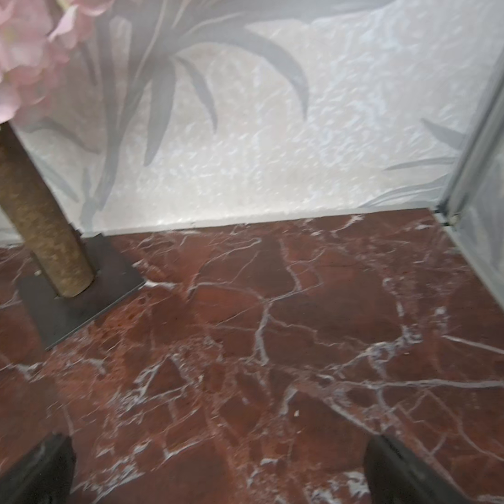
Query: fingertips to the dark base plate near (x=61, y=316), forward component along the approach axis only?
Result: Only counting the approach direction, the dark base plate near (x=61, y=316) is forward of the fingertip plane by 10.7 inches.
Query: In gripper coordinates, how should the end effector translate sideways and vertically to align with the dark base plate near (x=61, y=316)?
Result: To line the gripper up with the dark base plate near (x=61, y=316) in its own frame, it should move 8.2 inches to the left and 5.6 inches down.
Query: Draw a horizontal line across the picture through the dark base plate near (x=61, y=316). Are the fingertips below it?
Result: Yes.
